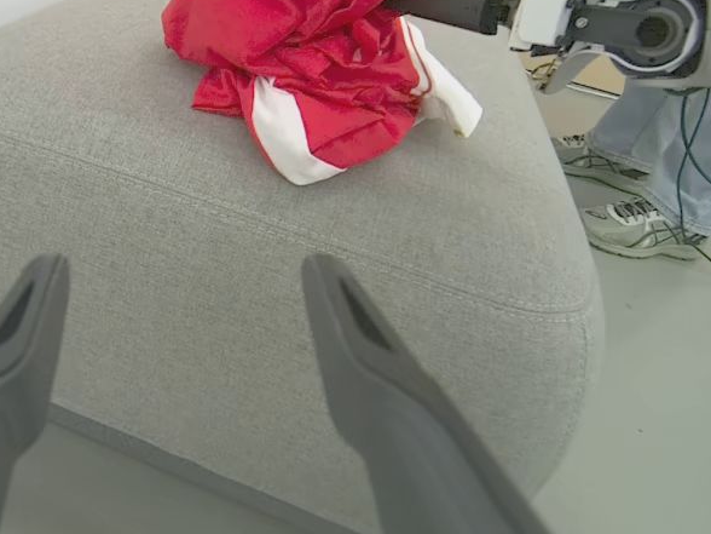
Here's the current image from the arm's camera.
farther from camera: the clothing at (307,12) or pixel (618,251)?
Pixel (618,251).
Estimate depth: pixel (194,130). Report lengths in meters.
0.389 m.
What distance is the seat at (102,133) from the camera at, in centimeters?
37.2 cm.
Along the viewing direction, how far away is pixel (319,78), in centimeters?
38.0 cm.
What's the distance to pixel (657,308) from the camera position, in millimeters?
1100 mm.
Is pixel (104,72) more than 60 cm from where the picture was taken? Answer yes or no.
No.
